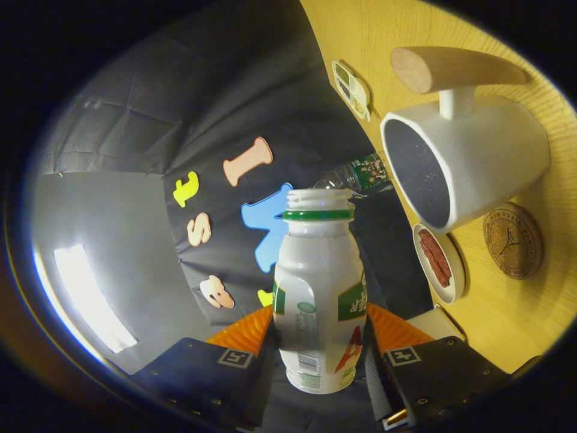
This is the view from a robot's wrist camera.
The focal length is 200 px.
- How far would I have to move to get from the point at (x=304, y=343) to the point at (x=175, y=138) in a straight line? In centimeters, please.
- 126.9 centimeters
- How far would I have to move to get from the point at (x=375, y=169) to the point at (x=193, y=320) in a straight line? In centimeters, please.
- 160.3 centimeters
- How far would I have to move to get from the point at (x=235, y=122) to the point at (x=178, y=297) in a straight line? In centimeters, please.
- 140.8 centimeters
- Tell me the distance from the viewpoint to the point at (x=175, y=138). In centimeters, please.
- 94.9 centimeters
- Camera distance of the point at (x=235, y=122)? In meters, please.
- 0.890 meters
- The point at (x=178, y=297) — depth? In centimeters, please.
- 121.7 centimeters
